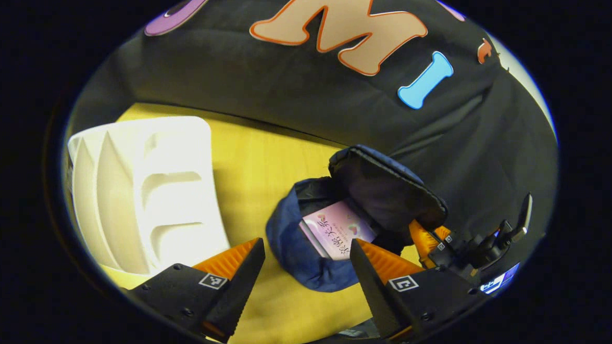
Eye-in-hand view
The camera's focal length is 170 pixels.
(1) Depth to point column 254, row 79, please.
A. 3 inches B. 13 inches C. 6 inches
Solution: B
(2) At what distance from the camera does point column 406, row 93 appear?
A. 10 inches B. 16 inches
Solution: B
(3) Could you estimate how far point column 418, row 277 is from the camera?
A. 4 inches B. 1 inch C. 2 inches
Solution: C
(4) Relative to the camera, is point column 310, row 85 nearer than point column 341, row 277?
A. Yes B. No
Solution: B
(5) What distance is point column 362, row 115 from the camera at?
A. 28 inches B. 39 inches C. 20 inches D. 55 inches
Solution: C
